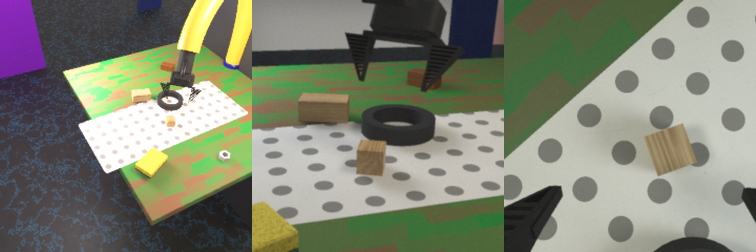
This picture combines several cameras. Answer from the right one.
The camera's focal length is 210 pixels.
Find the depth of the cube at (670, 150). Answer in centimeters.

15.6 cm

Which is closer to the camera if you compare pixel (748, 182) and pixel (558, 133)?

pixel (748, 182)

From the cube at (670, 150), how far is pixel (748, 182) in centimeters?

8.3 cm

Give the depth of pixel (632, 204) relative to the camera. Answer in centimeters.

18.4 cm

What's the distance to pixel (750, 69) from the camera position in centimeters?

18.9 cm

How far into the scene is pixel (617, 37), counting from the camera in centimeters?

20.9 cm

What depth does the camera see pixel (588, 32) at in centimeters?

21.3 cm

